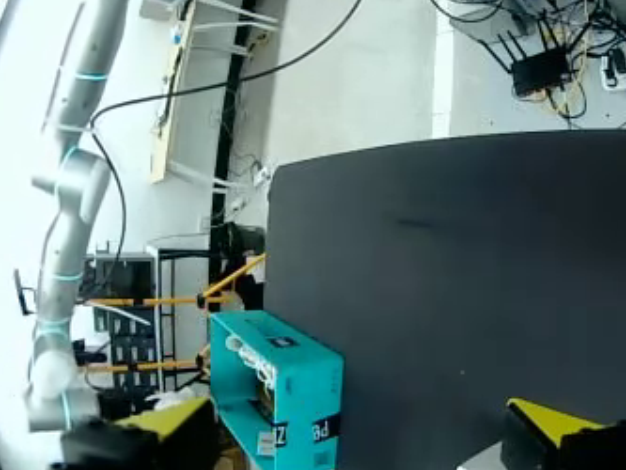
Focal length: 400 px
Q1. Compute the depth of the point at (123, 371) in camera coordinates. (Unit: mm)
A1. 2621 millimetres

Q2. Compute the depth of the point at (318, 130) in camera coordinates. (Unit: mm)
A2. 2358 millimetres

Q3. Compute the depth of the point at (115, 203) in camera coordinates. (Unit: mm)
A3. 3137 millimetres

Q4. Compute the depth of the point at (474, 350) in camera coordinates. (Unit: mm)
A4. 516 millimetres

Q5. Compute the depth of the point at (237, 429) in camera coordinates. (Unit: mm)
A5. 926 millimetres

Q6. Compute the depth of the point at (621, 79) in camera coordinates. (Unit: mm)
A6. 775 millimetres

